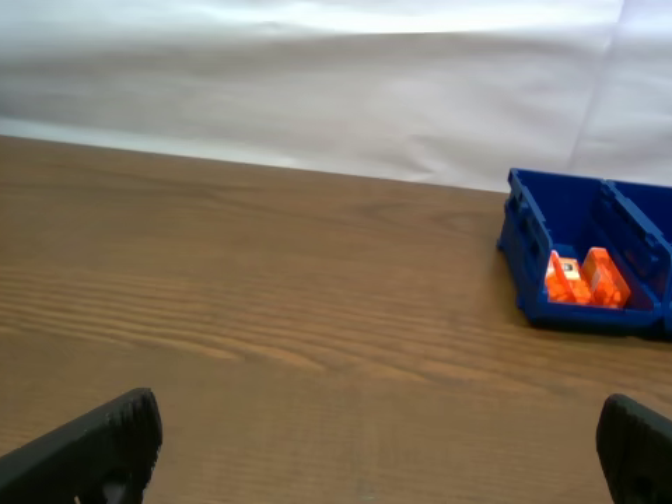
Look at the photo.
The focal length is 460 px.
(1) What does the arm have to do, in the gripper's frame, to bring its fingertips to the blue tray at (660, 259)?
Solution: right by 209 mm, down by 86 mm, forward by 254 mm
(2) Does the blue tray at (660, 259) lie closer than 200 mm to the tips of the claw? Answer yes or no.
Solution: no
